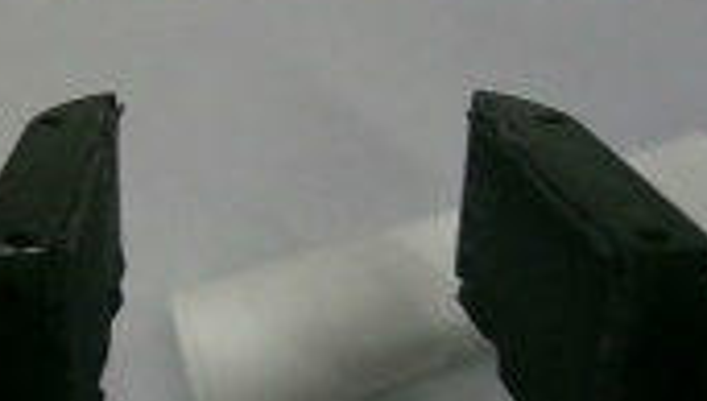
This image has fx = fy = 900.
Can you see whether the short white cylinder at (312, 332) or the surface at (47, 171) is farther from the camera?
The short white cylinder at (312, 332).
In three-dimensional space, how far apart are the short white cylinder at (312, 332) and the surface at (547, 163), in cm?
5.7 cm.
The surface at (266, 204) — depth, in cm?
16.4 cm.
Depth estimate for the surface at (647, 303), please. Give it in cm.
7.5 cm.
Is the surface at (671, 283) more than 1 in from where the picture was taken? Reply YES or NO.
YES.
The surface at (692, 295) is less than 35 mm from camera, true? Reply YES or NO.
NO.
